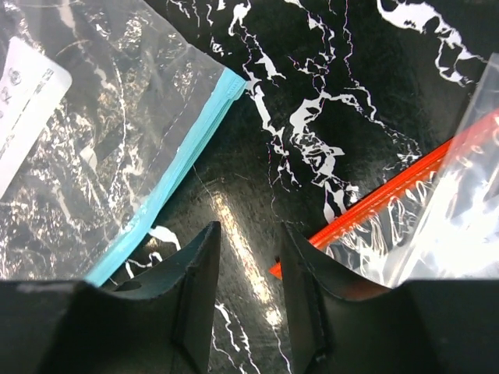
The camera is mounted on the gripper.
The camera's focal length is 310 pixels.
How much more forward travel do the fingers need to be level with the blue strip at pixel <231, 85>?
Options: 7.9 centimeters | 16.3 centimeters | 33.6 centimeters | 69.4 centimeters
7.9 centimeters
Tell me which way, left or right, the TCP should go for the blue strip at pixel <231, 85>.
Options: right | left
left
